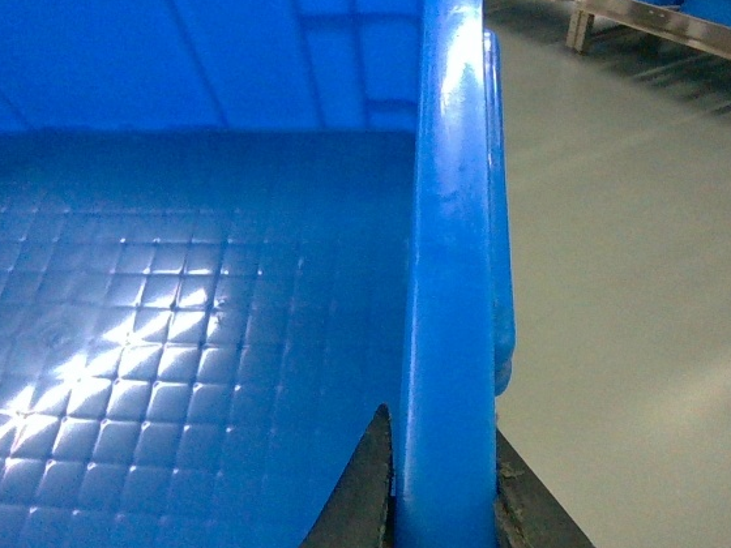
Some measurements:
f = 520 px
* **pixel (315, 416) observed depth:** 0.241 metres.
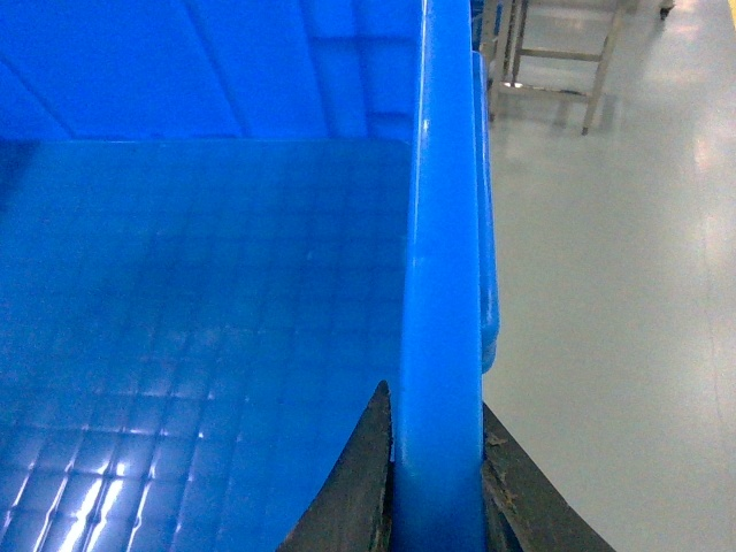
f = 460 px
* **pixel (40, 470) observed depth:** 0.241 metres.
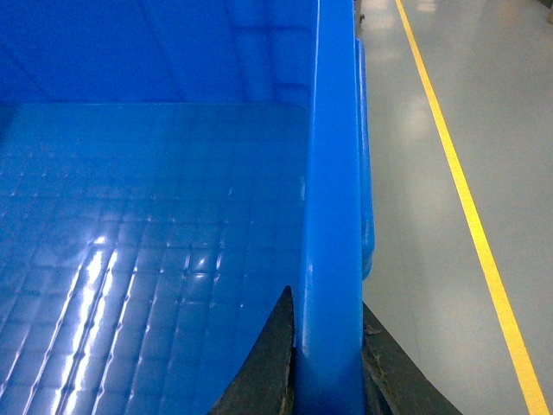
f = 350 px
* **pixel (123, 166) observed depth:** 0.303 metres.
